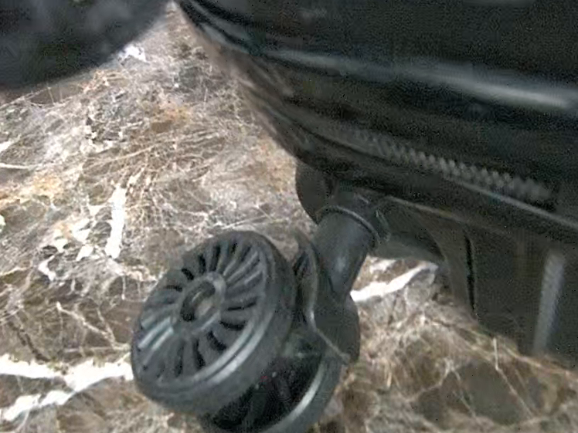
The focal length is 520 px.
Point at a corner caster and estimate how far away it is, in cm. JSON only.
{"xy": [249, 325], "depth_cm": 13.5}
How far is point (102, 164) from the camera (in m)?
0.266
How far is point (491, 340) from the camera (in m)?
0.170
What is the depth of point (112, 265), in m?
0.223
